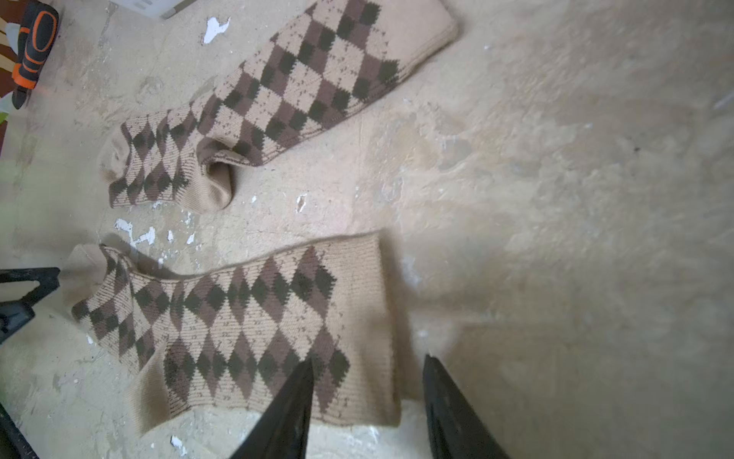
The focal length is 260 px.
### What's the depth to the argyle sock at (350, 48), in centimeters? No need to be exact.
14

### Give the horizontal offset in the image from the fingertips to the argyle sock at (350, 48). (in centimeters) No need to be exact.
left: 1

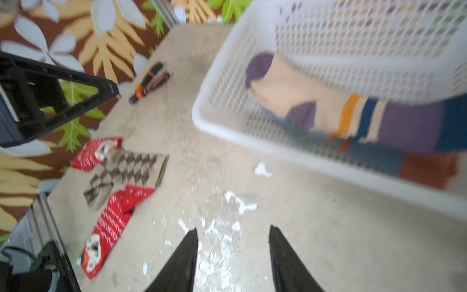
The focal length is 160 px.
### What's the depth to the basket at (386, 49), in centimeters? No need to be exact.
26

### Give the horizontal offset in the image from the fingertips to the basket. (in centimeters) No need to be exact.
right: 25

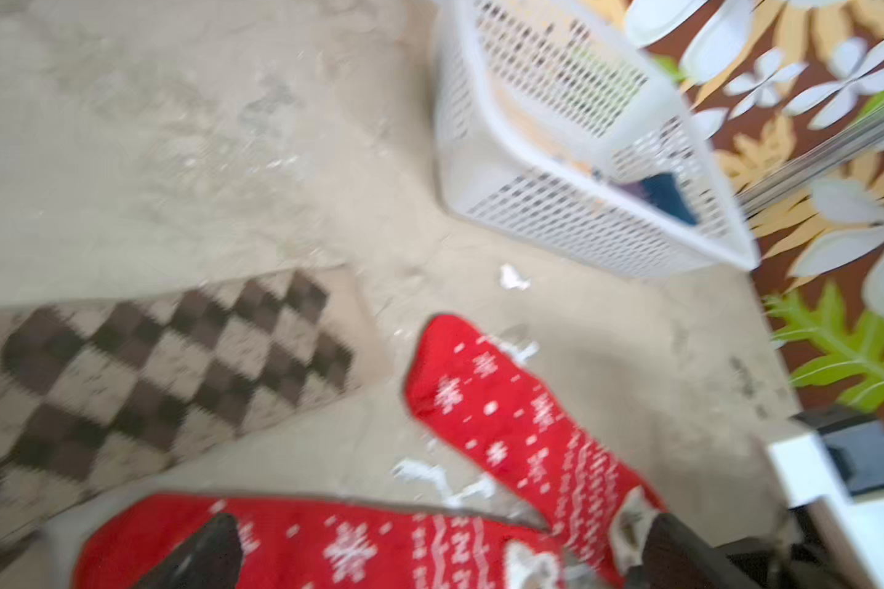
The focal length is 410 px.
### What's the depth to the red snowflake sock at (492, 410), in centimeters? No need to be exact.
28

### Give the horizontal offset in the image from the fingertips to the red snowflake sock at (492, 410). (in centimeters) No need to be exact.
right: 3

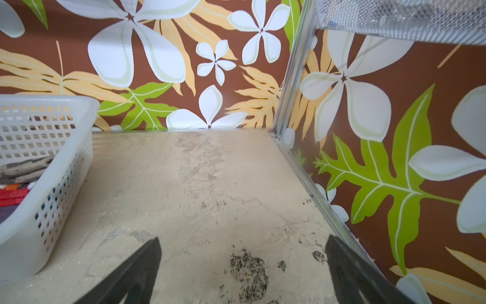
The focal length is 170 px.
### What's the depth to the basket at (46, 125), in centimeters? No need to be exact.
29

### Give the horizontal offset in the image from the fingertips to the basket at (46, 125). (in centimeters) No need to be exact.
left: 34

